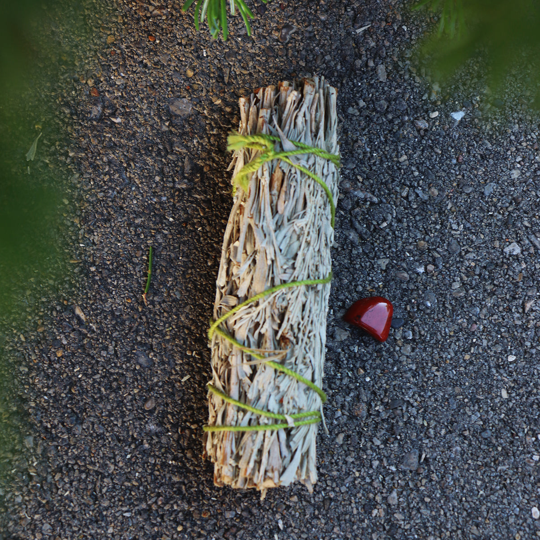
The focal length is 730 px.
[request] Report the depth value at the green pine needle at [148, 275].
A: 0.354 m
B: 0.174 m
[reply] A: 0.354 m
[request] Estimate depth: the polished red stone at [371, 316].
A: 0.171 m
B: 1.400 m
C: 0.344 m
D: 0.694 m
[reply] C: 0.344 m
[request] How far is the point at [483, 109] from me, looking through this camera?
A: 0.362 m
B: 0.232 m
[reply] A: 0.362 m
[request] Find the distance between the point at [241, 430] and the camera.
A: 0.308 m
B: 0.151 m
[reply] A: 0.308 m
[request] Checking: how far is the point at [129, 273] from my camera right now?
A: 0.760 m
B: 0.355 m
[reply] B: 0.355 m
